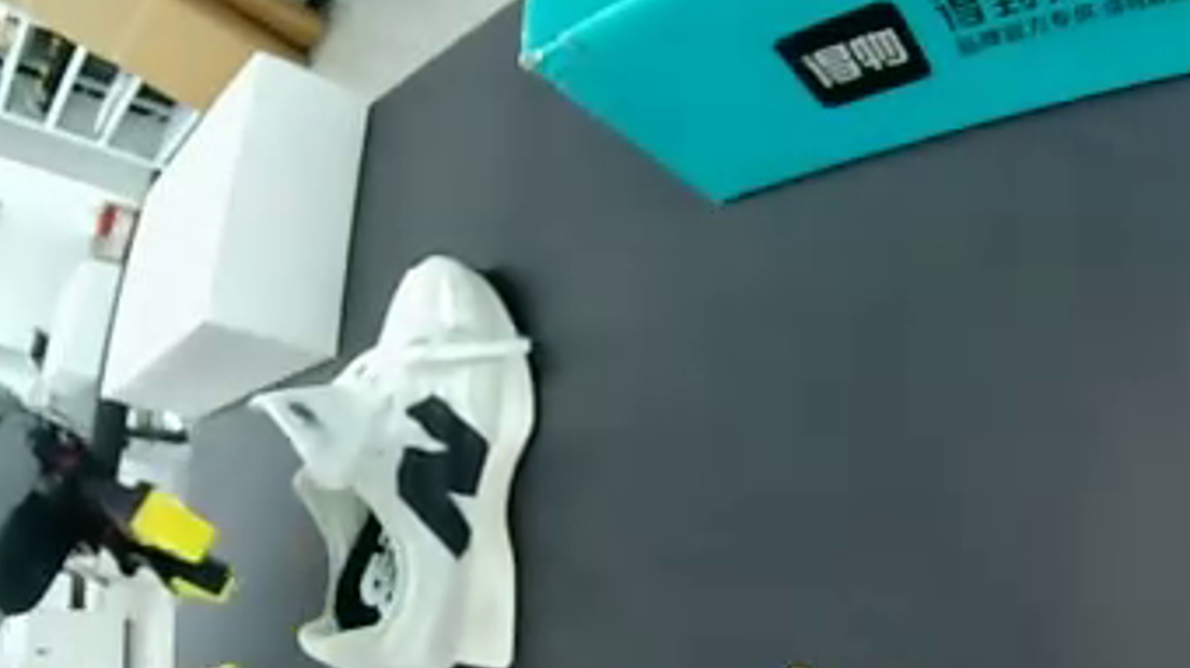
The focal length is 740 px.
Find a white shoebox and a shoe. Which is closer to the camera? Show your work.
White shoebox: at (229, 306), depth ≈ 60.5 cm
Shoe: at (411, 445), depth ≈ 43.9 cm
Compare the depths: 43.9 < 60.5
Answer: shoe
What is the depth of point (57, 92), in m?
3.680
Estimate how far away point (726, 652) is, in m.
0.346
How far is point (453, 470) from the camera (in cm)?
45.0
